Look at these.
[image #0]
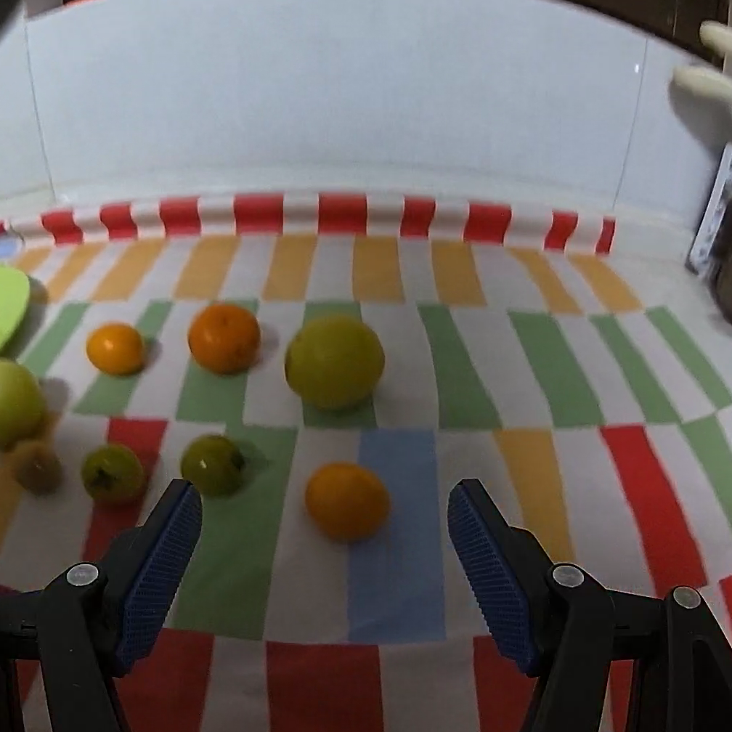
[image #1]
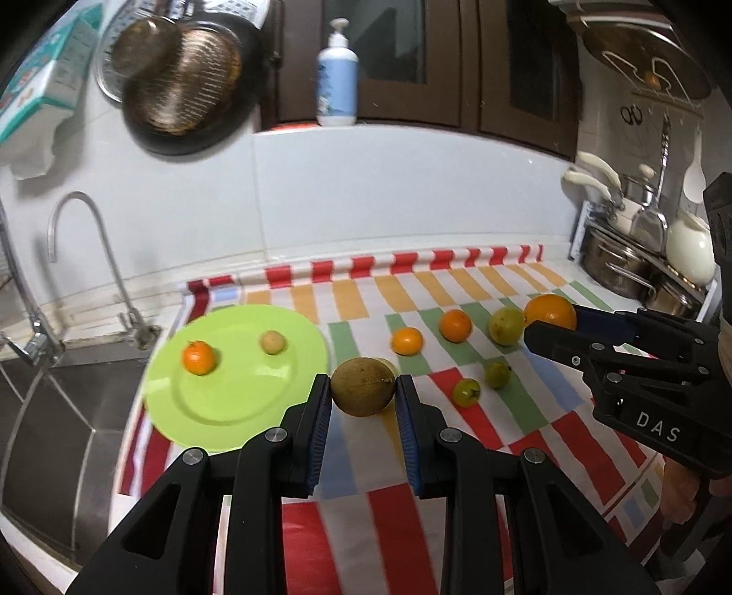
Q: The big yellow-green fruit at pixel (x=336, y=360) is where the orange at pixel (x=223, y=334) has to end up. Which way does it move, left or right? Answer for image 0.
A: Right
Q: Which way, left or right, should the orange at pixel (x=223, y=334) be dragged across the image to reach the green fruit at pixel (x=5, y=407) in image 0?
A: Left
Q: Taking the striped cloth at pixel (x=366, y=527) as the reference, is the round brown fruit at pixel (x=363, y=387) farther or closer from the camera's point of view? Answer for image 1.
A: Closer
